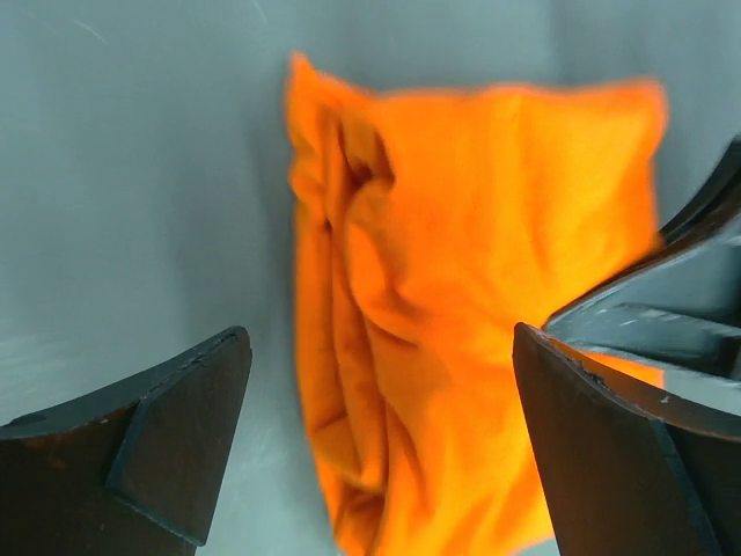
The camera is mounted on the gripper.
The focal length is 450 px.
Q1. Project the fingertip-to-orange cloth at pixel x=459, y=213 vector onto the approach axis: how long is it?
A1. 2 inches

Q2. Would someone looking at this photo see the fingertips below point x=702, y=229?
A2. yes

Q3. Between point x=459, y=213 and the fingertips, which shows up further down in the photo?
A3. the fingertips

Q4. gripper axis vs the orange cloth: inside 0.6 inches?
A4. no

